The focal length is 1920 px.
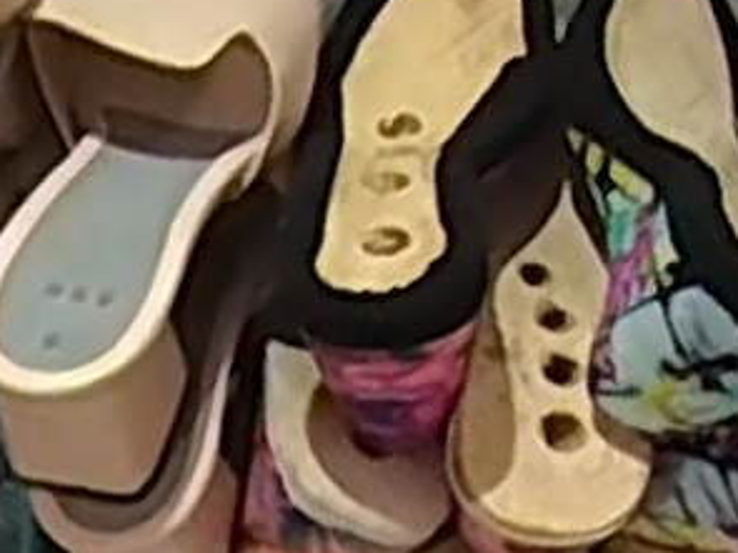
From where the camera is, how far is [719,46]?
0.685 metres

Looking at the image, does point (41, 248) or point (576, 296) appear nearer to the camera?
point (41, 248)

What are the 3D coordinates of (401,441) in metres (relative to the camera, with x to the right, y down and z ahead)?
(0.010, 0.050, 0.580)

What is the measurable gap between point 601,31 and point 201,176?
16.5 centimetres

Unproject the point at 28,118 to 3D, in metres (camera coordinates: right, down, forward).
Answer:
(-0.108, -0.050, 0.613)

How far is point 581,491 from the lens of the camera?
0.567 m

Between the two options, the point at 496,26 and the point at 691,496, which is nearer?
the point at 691,496

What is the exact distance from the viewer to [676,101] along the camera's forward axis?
66.7cm

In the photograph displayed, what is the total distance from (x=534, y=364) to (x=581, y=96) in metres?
0.105

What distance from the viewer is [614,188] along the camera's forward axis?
0.627 m

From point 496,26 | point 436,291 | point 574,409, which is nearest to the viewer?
point 436,291

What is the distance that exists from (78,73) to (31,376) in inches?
5.11

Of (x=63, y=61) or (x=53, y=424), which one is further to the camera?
(x=63, y=61)

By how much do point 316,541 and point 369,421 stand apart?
0.039 meters

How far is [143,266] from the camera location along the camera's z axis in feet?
1.806

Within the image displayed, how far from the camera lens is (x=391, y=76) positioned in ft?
2.180

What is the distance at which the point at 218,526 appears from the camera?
61.0 cm

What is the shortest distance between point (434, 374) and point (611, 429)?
0.225 feet

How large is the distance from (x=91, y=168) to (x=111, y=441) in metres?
0.089

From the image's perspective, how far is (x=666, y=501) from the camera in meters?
0.605

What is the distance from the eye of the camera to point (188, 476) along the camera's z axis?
573mm

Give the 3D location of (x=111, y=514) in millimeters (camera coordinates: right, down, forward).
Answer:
(-76, 70, 565)

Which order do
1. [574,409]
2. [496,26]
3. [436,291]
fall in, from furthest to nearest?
[496,26]
[574,409]
[436,291]
